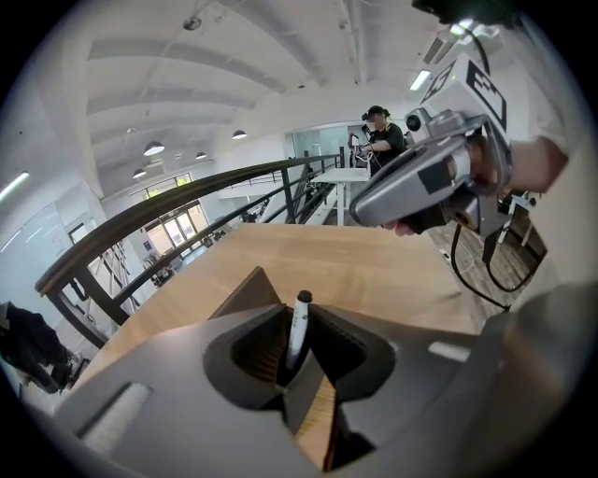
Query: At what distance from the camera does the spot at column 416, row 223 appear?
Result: roughly 11.7 cm
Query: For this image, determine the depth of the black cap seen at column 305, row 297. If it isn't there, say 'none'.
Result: roughly 10.3 cm
